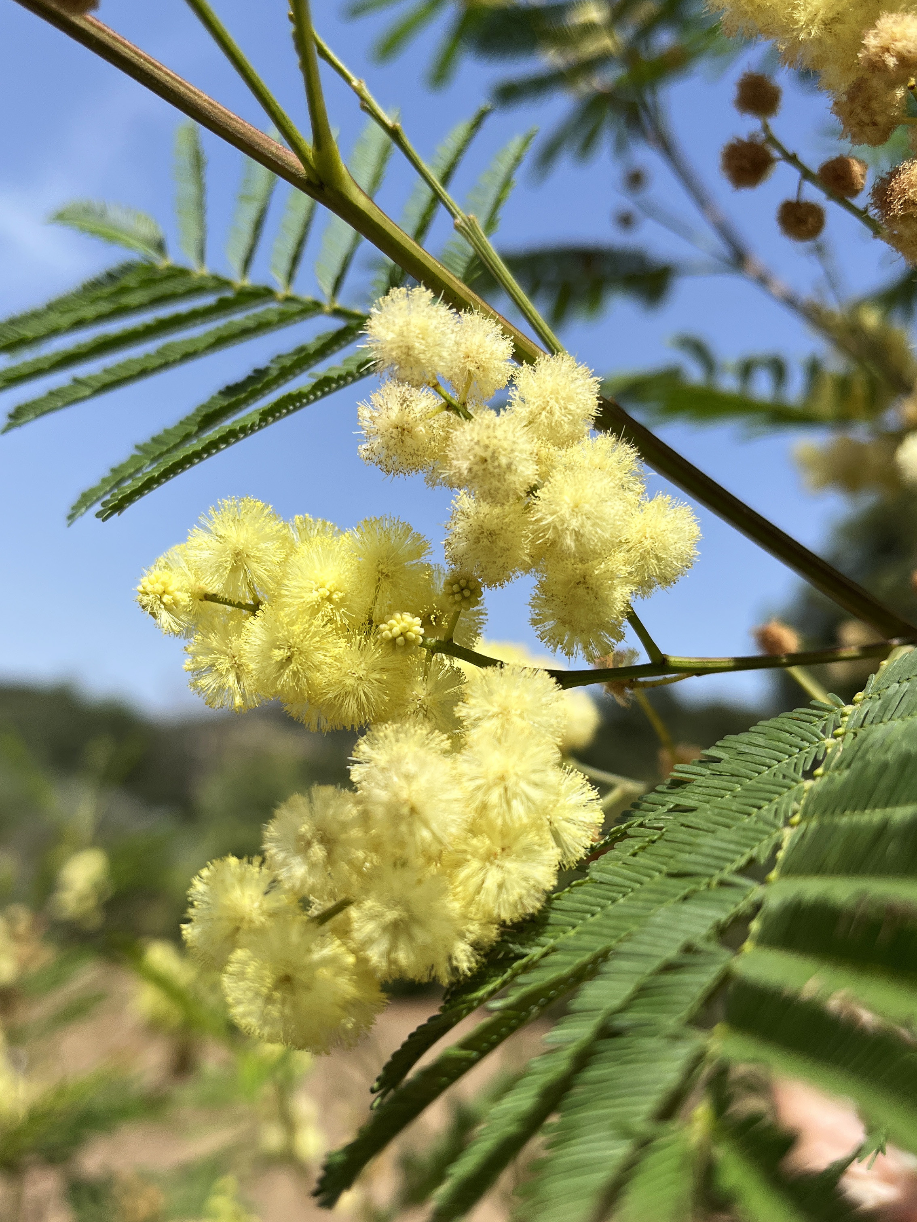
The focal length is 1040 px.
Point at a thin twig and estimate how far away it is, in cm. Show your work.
Location: (687, 661)
Edges: (423, 647), (915, 639)
Span in pixels = √((915 - 423)² + (647 - 639)²) = 492 px
Physical span ≈ 3.6 cm
Depth = focal length × physical span / span in pixels = 1040 × 3.6 / 492 = 7.6 cm
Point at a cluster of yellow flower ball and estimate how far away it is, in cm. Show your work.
Location: (424, 710)
Edges: (302, 1046), (504, 338)
Span in pixels = √((504 - 302)² + (1046 - 338)²) = 736 px
Physical span ≈ 4.8 cm
Depth = focal length × physical span / span in pixels = 1040 × 4.8 / 736 = 6.8 cm
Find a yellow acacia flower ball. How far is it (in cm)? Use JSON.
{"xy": [301, 987], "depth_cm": 6.5}
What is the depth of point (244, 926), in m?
0.069
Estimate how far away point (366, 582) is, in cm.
7.0
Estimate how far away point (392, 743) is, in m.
0.065
